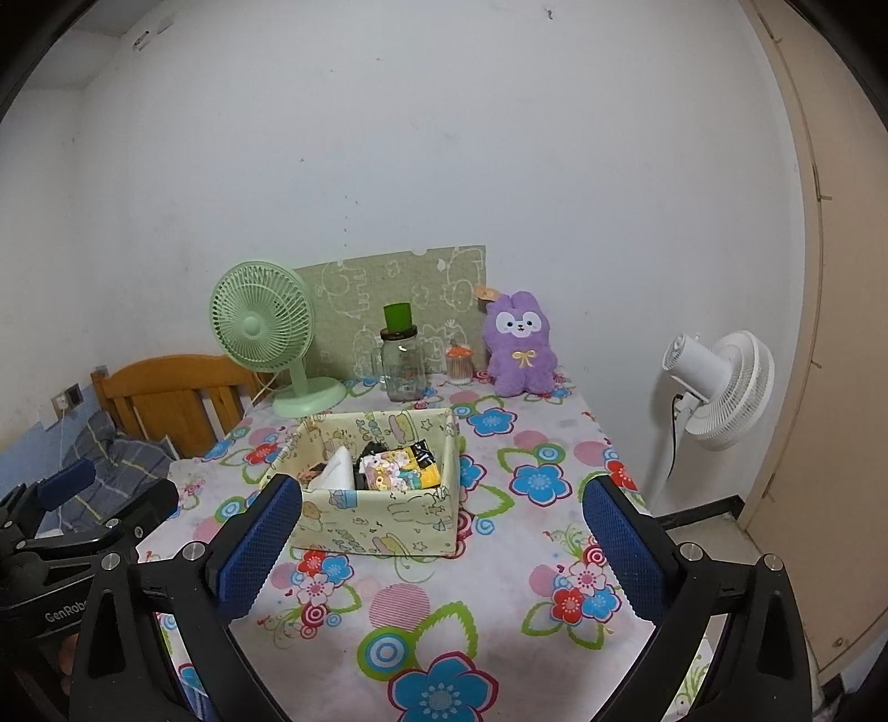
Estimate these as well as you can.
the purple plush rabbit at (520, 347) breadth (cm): 12.5
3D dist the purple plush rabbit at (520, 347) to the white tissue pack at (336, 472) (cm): 42.9
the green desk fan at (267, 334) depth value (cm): 54.6
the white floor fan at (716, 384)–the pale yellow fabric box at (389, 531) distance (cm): 71.2
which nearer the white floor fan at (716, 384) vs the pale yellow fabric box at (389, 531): pale yellow fabric box
